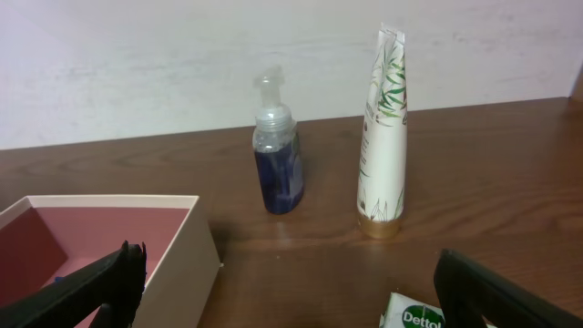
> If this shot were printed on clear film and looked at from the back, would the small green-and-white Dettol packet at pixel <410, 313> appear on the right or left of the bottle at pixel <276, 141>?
left
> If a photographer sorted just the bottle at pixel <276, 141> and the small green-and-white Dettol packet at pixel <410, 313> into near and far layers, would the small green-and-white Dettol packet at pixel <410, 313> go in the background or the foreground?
the foreground
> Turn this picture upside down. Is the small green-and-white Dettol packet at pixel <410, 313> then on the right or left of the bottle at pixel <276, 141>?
left
